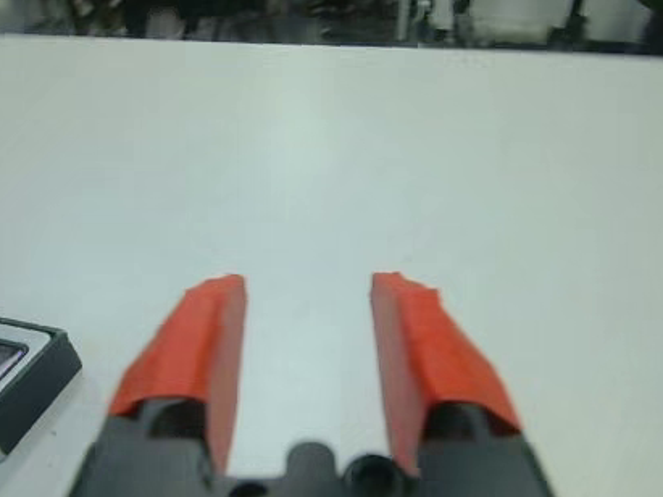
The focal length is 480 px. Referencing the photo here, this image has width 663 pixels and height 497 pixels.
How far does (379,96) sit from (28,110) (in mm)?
325

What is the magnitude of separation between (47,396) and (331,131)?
0.955 feet

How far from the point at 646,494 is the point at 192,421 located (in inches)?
5.82

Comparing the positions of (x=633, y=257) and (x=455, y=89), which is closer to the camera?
(x=633, y=257)

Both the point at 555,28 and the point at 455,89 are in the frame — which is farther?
the point at 555,28

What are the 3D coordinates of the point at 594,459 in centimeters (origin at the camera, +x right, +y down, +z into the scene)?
(8.6, 6.8, 15.3)

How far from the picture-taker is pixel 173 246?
0.267 meters

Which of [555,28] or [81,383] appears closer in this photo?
[81,383]

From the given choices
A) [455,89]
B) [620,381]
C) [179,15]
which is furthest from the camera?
[179,15]

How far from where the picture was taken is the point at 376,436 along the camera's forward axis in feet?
0.526

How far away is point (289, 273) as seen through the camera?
0.799ft

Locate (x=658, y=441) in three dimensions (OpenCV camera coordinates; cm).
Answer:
(11.0, 6.4, 15.9)

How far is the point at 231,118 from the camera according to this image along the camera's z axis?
430 millimetres

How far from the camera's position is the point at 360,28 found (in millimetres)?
2955

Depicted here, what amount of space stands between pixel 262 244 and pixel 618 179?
22.9 centimetres

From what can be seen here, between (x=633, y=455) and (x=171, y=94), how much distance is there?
1.543 ft

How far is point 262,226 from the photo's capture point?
0.921 ft

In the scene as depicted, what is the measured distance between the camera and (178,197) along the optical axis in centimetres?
31.3

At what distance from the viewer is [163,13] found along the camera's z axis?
7.618 feet

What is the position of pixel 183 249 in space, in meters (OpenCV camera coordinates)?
(-0.081, 0.000, 0.263)

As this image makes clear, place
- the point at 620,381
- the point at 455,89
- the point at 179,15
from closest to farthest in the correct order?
1. the point at 620,381
2. the point at 455,89
3. the point at 179,15

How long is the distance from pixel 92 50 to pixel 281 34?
248.5cm

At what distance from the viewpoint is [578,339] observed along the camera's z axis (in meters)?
0.201
